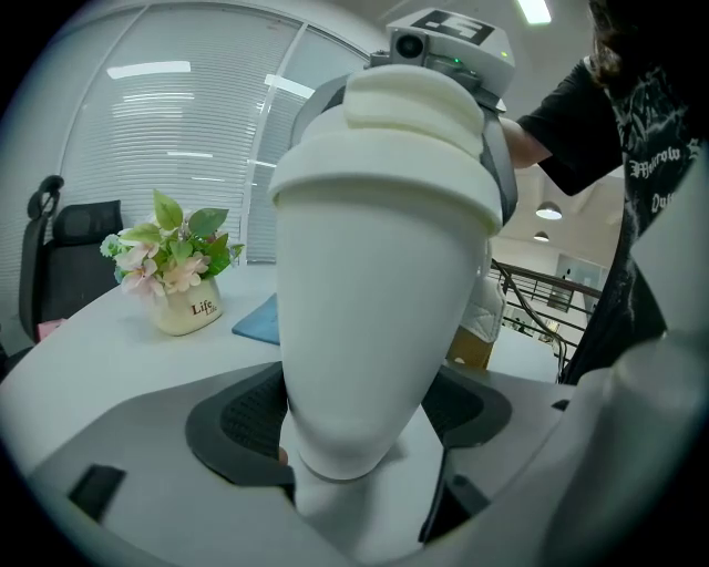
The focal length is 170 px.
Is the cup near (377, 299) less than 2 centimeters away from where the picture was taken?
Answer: No
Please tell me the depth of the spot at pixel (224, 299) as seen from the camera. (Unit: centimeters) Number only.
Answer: 33.9
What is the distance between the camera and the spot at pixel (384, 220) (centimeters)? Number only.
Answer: 3.3
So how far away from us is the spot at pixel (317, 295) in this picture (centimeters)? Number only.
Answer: 4.1
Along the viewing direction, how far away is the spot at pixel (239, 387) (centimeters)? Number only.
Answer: 4.7
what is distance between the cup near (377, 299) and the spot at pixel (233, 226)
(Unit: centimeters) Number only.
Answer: 88.3
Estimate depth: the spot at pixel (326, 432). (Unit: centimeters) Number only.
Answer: 5.8
